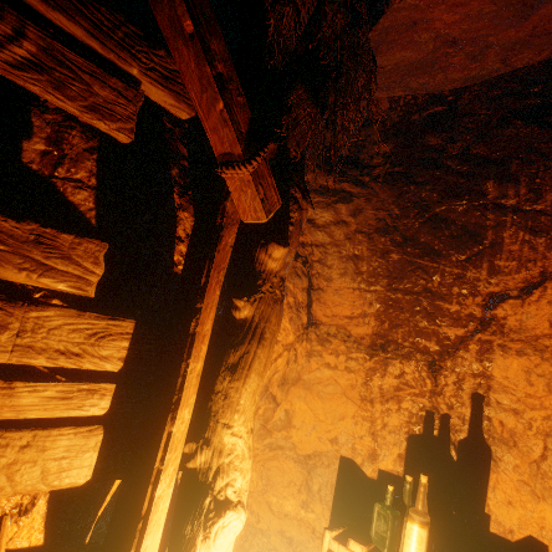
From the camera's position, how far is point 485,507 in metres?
2.97

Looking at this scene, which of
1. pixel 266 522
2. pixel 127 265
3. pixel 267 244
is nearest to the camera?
pixel 127 265

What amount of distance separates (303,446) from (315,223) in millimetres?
1972

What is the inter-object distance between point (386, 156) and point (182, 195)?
7.46ft

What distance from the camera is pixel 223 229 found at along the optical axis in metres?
1.94

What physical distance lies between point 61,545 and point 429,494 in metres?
2.53

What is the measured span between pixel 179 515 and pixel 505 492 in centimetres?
216

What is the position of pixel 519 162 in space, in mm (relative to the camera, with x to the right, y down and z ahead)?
(1841, -892, 3229)

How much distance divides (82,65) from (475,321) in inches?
121

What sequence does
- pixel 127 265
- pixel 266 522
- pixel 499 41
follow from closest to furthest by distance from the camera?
1. pixel 127 265
2. pixel 499 41
3. pixel 266 522

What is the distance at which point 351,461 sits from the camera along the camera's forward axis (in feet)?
11.5

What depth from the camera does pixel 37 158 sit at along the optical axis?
1.71 meters

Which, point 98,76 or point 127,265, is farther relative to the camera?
point 127,265

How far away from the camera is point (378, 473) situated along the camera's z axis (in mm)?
3390

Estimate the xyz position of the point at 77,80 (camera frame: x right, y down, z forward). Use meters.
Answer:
(-0.80, -0.79, 1.47)

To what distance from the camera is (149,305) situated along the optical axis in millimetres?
2042

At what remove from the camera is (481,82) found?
3.41 m

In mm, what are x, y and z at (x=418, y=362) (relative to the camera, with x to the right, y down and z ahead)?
(1086, 655, 3318)

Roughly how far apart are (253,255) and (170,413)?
0.92 meters

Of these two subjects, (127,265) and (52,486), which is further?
(127,265)

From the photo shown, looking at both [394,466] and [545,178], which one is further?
[394,466]

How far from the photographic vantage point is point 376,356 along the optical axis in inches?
136

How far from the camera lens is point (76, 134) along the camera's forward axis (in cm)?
183
